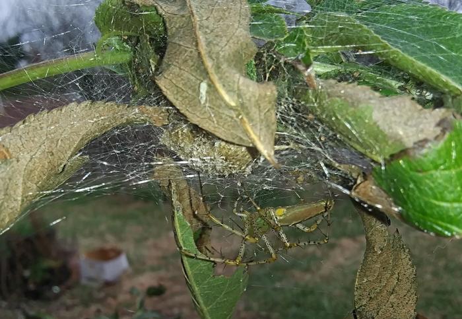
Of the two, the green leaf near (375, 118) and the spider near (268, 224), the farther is the spider.
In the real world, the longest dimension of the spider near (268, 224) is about two inches.
